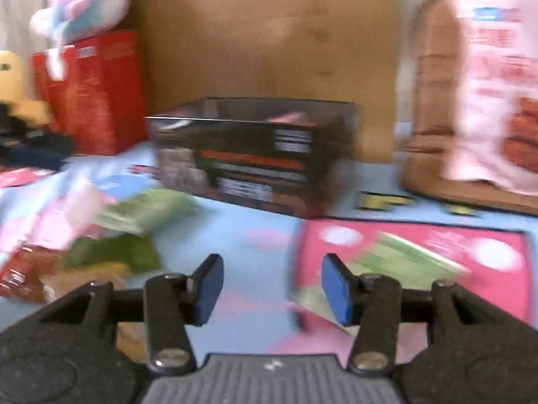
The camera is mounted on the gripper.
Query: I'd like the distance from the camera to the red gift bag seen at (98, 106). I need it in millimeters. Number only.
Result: 475
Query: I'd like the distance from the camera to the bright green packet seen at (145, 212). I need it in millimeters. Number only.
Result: 276
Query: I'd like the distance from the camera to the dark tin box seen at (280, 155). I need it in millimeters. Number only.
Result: 283
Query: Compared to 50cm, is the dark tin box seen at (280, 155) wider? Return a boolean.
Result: false
